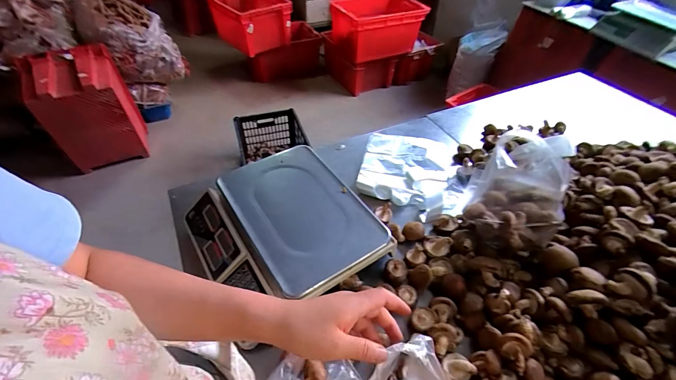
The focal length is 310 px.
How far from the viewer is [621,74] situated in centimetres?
158.5

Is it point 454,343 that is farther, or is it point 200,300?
point 454,343

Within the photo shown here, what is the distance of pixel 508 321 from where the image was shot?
0.52 metres

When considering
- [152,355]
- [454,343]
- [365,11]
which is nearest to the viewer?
[152,355]

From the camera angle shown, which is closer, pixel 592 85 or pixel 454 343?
pixel 454 343

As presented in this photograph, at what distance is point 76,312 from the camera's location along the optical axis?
163 millimetres

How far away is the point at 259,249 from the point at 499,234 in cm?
44.0

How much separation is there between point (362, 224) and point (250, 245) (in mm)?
208

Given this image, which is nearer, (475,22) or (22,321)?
(22,321)

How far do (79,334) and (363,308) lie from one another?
0.761 ft

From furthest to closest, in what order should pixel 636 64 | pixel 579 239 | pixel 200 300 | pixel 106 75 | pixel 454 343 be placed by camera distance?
pixel 106 75
pixel 636 64
pixel 579 239
pixel 454 343
pixel 200 300

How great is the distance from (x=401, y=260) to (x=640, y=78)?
5.664 feet

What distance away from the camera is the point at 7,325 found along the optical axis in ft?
0.45

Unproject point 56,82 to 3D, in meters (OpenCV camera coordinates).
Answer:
(-1.358, -0.519, 1.516)

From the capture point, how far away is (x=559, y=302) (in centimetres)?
50.8

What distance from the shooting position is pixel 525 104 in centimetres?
112.0

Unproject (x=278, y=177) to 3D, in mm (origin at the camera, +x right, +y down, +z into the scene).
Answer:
(-126, -27, 665)

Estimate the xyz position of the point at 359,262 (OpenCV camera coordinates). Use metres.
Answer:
(0.037, 0.127, 0.550)

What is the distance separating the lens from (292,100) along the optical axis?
234.6cm

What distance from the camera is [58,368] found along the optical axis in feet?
0.47

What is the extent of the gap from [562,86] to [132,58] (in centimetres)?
212.9

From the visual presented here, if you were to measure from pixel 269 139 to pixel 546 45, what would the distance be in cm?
170.1

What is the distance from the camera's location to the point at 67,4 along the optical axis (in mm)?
1831
